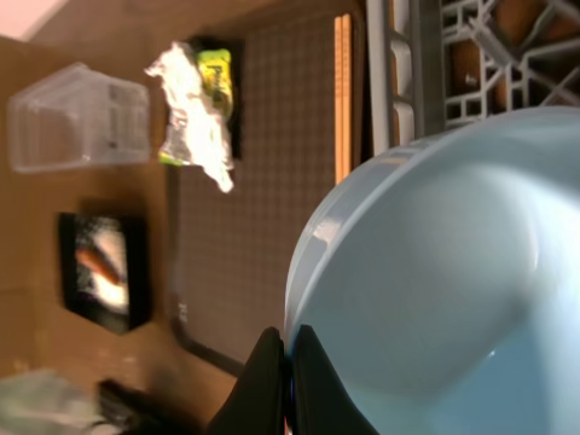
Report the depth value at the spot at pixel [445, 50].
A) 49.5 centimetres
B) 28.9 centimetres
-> B) 28.9 centimetres
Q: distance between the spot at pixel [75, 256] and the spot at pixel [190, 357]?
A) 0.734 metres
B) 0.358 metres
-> B) 0.358 metres
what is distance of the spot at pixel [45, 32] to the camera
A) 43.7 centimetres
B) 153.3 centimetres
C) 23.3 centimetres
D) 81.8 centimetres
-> D) 81.8 centimetres
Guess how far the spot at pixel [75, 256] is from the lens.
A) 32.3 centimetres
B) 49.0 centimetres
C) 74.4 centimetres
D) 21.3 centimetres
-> C) 74.4 centimetres
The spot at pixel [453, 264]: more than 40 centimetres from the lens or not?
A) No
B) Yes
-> A) No
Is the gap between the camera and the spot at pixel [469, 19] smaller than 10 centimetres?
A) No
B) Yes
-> A) No
